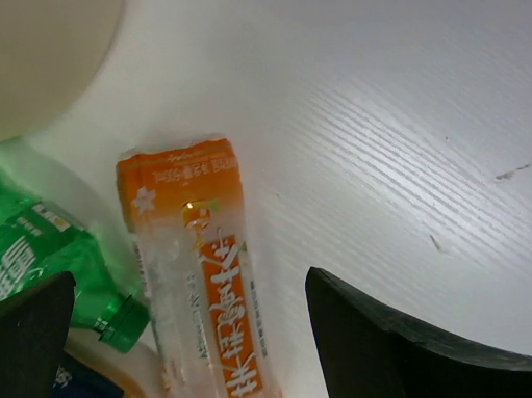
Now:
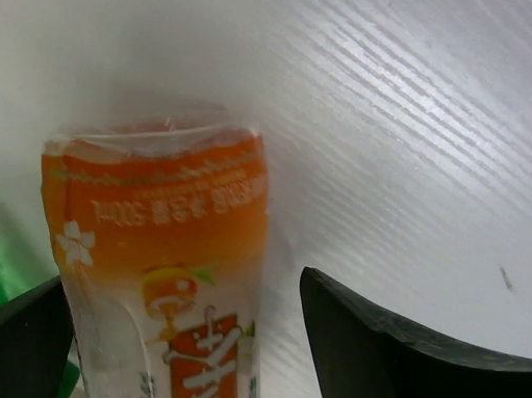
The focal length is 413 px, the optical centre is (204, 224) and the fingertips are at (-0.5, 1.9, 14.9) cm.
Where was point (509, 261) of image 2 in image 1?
[437, 231]
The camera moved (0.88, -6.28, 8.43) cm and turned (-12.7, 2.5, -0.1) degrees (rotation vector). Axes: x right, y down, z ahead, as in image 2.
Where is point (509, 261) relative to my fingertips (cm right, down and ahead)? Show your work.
Same point in image 1: (437, 231)
Lens distortion: small
Without the rotation = (437, 231) rotated by (12.7, -2.5, 0.1) degrees = (418, 140)
Shift in y = 140 - 261 = -121 px
Pixels from centre = 140 - 224 = -84 px
Depth = (focal length * move down - pixels from centre * move ahead) / shift = (413 * (-6.28) - (-84) * 8.43) / (-121) = (-2593.64 - (-708.12)) / (-121) = -1885.52 / (-121) = 15.6 cm
Right of the camera ~ 11.7 cm
Down from the camera ~ 1.4 cm
Offset = (right, down, depth) - fingertips = (11.7, 1.4, 15.6) - (-0.5, 1.9, 14.9) = (12.2, -0.5, 0.7) cm
Would the fingertips close on that exact spot? no
